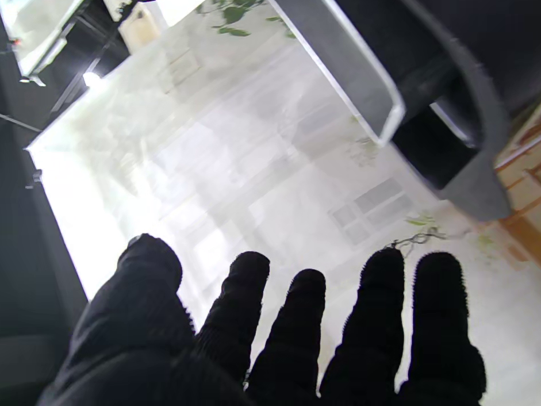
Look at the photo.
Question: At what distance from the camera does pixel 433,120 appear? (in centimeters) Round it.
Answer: 33 cm

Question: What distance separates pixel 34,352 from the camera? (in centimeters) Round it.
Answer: 205 cm

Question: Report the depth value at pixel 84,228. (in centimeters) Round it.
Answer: 89 cm

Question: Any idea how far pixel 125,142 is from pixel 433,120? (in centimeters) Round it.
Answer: 82 cm

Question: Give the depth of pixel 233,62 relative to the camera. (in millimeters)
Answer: 838 mm

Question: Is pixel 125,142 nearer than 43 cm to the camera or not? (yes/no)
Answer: no

